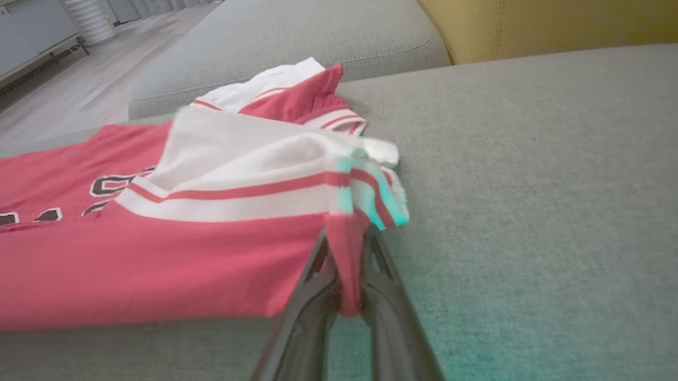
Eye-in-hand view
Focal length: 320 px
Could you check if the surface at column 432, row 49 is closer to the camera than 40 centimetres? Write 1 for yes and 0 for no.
0
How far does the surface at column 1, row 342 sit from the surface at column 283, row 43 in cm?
49.3 centimetres
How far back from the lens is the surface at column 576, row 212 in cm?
14.3 centimetres
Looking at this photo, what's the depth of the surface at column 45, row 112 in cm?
169.0 centimetres
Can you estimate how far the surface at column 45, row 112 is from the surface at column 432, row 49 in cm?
209.6 centimetres
